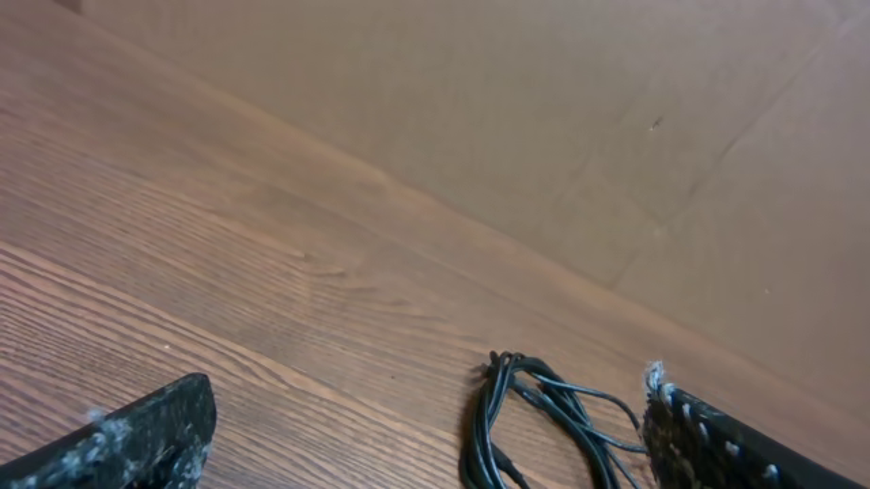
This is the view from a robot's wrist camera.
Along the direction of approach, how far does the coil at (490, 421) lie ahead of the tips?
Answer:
about 15.4 cm
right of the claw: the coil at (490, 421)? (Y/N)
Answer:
Y
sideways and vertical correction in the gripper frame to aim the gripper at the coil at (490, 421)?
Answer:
right 3.8 cm, then down 17.6 cm
